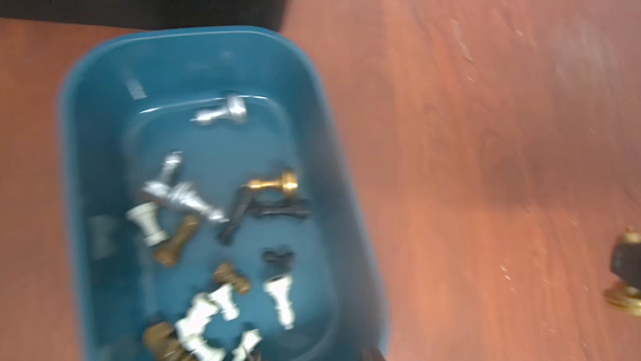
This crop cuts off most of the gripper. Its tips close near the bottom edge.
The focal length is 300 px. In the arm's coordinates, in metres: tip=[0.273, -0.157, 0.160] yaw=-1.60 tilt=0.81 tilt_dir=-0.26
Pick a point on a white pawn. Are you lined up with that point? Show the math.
White pawn: at (140, 215)
Going straight down, the gripper lands at: (272, 318)
Error right in the picture ≈ -0.098 m
Error up in the picture ≈ 0.067 m
Picture right, in the arm's axes = (cos(yaw), sin(yaw)) = (cos(-1.60), sin(-1.60)) = (-0.029, -1.000)
Picture up, in the arm's axes = (-sin(yaw), cos(yaw)) = (1.000, -0.029)
Move = error right * picture right + error up * picture up = -0.098 * (-0.029, -1.000) + 0.067 * (1.000, -0.029) = (0.070, 0.096) m
Goal = tip + move = (0.273, -0.157) + (0.070, 0.096) = (0.343, -0.061) m
Distance to move = sqrt(0.070^2 + 0.096^2) = 0.119 m
Lined up (within 0.02 m)? 0.119 >= 0.02, so no
